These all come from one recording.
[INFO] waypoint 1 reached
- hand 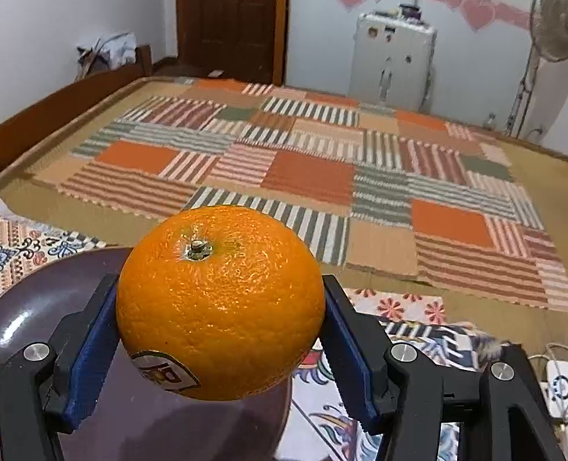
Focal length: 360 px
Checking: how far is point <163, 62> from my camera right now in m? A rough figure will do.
2.5
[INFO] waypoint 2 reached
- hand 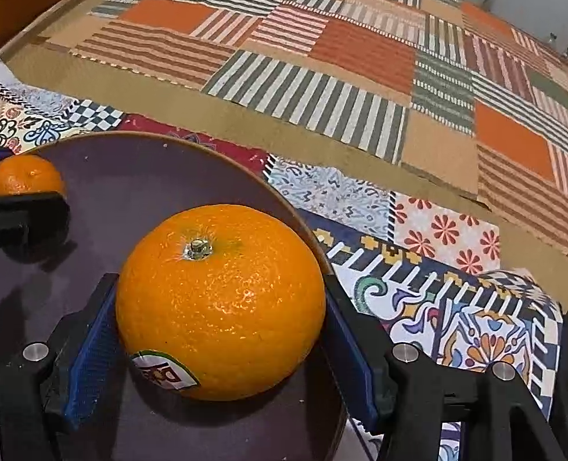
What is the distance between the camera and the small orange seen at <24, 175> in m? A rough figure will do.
0.1
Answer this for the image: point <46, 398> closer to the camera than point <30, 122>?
Yes.
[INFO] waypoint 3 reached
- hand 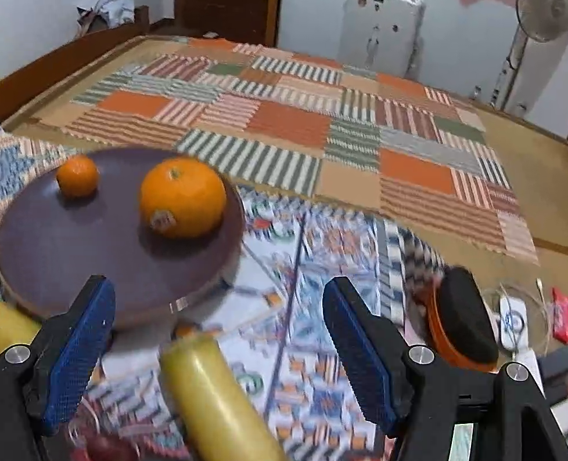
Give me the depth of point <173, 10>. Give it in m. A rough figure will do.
2.4
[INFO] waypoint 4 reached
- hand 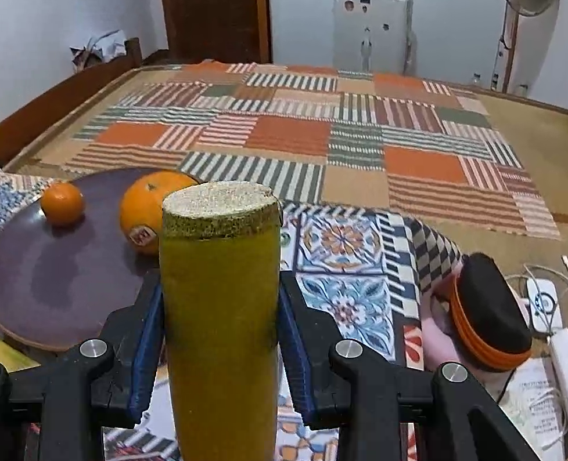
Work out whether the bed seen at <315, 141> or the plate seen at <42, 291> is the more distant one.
bed
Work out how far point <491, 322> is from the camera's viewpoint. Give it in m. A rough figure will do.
0.3
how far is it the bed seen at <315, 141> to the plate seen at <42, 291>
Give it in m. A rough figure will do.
0.7
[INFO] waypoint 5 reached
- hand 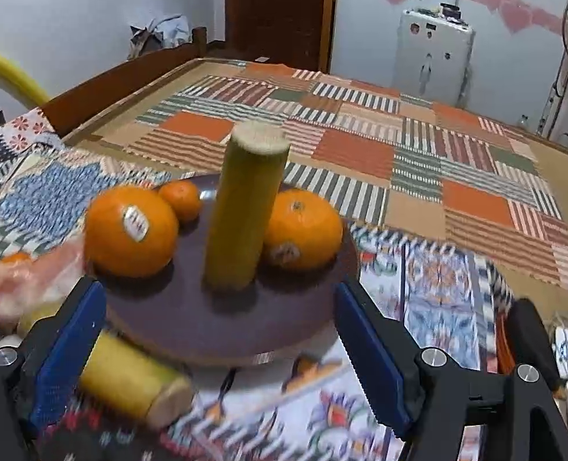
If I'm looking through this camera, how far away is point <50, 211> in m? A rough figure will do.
0.3
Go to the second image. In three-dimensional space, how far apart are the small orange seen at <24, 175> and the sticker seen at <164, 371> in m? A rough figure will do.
0.1
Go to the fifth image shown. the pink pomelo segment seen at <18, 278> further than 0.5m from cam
No.
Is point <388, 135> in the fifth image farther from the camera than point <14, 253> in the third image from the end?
Yes.
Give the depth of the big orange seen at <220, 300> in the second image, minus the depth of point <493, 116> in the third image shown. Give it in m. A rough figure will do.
-1.0
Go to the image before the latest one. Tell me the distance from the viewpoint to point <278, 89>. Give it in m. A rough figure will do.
1.0
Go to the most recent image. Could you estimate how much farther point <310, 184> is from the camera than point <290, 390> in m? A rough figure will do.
0.5
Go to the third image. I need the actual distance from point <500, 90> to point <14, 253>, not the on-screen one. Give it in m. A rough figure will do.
2.2
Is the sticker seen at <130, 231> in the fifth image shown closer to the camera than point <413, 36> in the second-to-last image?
Yes.
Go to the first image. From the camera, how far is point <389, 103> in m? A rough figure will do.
1.5
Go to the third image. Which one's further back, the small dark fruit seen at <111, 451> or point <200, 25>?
point <200, 25>
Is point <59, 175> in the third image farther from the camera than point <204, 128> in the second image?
No.
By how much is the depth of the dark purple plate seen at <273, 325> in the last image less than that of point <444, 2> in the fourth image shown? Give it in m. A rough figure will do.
1.3
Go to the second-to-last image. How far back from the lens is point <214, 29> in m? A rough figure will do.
2.4
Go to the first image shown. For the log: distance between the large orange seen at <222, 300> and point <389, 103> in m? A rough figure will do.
1.7
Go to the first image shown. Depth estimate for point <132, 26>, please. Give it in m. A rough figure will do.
1.9
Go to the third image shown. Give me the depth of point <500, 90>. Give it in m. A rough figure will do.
1.7
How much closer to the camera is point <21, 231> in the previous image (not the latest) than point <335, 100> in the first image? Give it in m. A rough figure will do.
0.9
